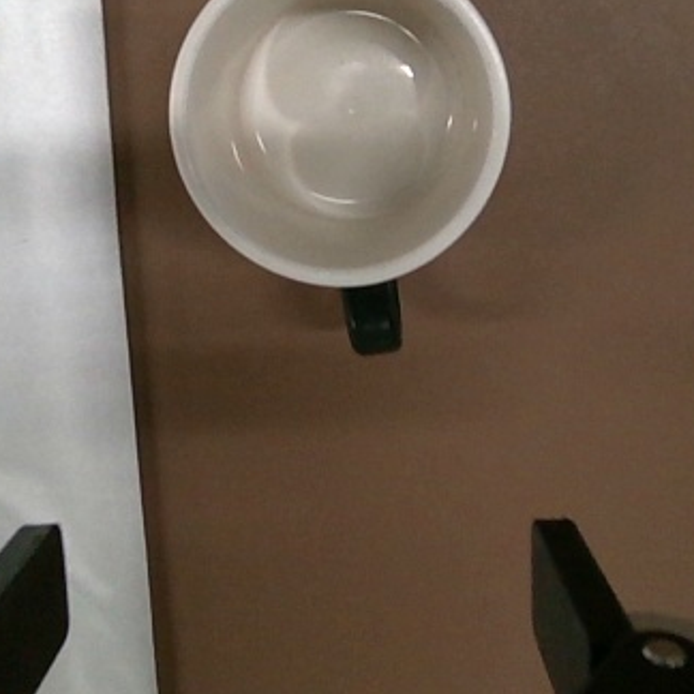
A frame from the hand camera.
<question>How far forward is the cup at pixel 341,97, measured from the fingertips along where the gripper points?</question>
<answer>Around 6.3 inches forward.</answer>
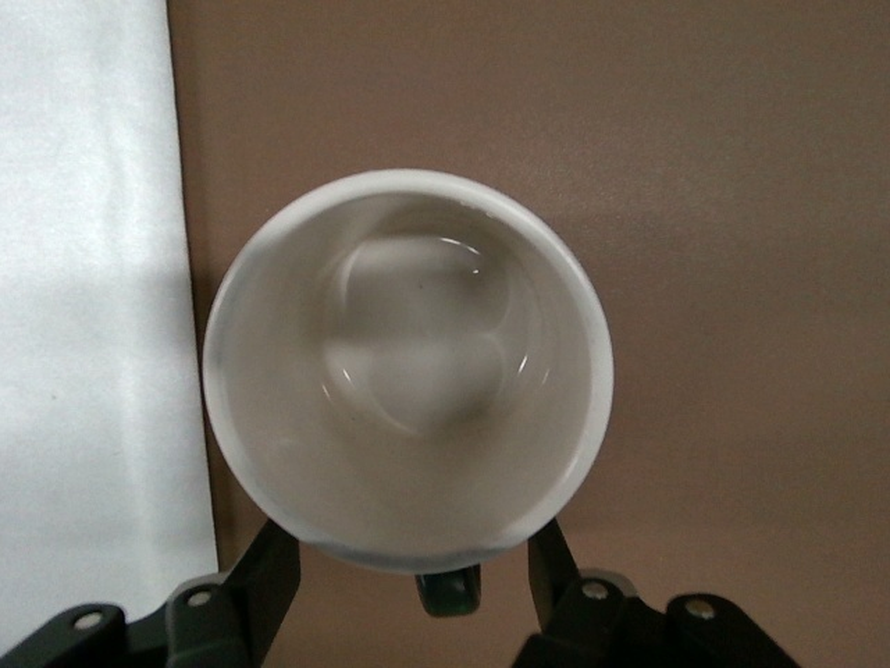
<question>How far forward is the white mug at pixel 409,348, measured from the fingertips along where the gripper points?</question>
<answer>Around 2.0 inches forward.</answer>
